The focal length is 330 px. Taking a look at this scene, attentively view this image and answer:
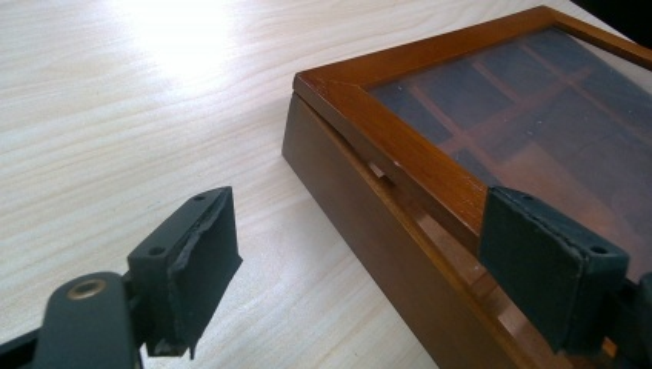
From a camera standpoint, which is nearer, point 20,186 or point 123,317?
point 123,317

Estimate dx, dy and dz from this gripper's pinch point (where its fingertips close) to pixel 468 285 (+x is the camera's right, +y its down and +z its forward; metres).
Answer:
(0.041, 0.028, 0.004)

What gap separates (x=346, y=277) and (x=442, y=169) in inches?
3.06

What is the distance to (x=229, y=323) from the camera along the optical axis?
151mm

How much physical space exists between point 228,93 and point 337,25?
0.138m

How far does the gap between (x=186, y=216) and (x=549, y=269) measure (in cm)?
7.9

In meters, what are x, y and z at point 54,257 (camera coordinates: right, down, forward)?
(-0.123, 0.033, 0.150)

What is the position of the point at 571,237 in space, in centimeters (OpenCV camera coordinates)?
(4.8, 1.0, 6.6)

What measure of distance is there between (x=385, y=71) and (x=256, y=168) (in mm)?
93

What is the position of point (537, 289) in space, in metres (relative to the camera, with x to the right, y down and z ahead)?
(0.046, 0.023, 0.072)

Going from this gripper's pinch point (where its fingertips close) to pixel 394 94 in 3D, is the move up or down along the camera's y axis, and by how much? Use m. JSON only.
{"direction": "up", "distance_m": 0.056}

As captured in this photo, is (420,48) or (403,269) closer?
(403,269)

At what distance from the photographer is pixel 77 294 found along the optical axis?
0.059 m

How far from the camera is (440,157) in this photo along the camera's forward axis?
0.455 feet

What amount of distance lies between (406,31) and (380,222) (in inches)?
9.88

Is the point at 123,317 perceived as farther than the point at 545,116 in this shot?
No

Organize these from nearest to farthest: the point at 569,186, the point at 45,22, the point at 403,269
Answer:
the point at 403,269
the point at 569,186
the point at 45,22

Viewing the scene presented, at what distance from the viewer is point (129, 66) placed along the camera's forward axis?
222 mm

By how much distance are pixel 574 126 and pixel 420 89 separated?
0.105m

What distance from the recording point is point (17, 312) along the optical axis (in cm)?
13.6

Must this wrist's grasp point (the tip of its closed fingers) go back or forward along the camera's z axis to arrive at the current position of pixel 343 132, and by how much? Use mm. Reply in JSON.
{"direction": "forward", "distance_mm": 42}

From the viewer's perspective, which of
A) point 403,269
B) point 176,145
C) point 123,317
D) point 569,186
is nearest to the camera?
point 123,317

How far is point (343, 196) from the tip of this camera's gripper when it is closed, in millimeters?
57

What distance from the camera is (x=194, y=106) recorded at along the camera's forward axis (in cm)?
21.5

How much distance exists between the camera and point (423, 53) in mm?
204

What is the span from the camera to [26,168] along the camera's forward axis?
6.66 inches

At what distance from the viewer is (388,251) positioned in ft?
0.517
